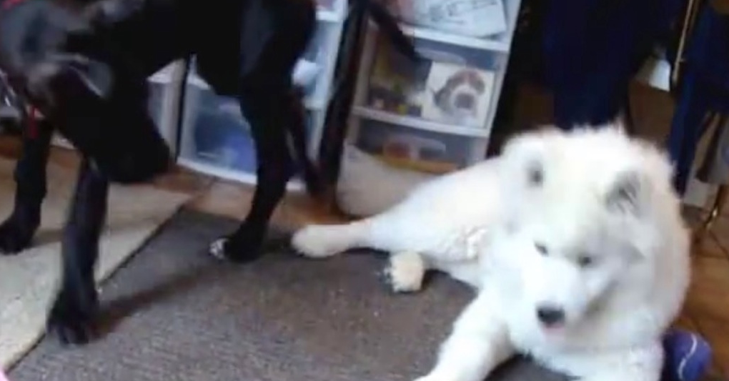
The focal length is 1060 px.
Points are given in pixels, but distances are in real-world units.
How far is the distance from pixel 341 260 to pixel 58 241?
1.77 feet

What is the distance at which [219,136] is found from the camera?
101 inches

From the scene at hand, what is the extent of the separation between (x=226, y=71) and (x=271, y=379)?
58cm

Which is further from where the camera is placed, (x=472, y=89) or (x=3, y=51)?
(x=472, y=89)

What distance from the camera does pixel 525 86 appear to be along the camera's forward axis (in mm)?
3042

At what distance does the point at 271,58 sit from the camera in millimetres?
1882

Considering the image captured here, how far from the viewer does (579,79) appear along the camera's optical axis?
2333mm

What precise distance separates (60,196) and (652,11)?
1311mm

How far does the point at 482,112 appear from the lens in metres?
2.52

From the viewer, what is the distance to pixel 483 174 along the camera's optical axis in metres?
2.04

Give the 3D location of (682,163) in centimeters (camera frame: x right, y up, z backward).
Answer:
(71, 6, -238)

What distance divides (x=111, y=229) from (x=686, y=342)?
109cm

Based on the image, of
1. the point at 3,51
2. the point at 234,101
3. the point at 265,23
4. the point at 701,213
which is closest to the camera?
the point at 3,51

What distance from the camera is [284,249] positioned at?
2112mm

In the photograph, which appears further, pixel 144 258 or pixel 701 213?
pixel 701 213

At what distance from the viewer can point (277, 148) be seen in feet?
6.61

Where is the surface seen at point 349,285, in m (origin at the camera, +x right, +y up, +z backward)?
(-0.03, -0.18, -1.99)

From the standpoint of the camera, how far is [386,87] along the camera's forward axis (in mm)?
2569

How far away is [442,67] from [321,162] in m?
0.37

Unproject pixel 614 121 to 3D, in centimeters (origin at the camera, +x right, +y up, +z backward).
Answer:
(54, 15, -232)

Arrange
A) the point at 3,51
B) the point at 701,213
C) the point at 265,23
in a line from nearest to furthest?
the point at 3,51 → the point at 265,23 → the point at 701,213

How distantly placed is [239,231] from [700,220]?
4.75ft

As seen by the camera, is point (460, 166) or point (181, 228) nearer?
point (181, 228)
